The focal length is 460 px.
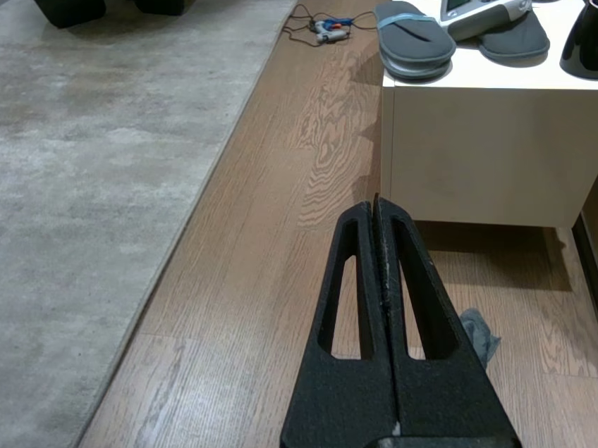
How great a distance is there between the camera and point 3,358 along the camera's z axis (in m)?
0.915

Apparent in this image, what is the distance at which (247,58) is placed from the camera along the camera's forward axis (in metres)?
1.700

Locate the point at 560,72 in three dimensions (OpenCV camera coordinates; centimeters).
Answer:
(41.9, -24.6, 69.9)

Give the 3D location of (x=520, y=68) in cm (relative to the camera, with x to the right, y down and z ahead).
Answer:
(36.1, -25.5, 71.5)

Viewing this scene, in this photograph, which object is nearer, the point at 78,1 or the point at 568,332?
the point at 568,332

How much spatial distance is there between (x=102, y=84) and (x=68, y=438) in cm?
125.4

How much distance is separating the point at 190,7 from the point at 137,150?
41.94 inches

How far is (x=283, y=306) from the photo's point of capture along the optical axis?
927mm

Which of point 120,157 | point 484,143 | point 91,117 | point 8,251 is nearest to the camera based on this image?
point 484,143

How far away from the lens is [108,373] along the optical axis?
0.863m

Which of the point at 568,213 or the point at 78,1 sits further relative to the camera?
the point at 78,1

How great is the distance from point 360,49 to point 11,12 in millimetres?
1689

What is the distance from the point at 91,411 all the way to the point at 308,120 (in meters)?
0.951

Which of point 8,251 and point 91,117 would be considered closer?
point 8,251

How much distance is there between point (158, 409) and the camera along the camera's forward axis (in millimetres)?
810

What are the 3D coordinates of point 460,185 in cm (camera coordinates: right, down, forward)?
(30.0, -7.3, 83.1)

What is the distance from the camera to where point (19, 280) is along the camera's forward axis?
41.36 inches

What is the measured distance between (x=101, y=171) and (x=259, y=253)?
1.858 feet

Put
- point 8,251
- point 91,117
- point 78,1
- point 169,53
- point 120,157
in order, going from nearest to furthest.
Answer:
point 8,251 → point 120,157 → point 91,117 → point 169,53 → point 78,1

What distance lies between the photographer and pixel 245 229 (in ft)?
3.591

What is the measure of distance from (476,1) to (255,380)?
774mm

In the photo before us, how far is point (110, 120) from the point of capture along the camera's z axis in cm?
148.9

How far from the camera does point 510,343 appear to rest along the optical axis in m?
0.811
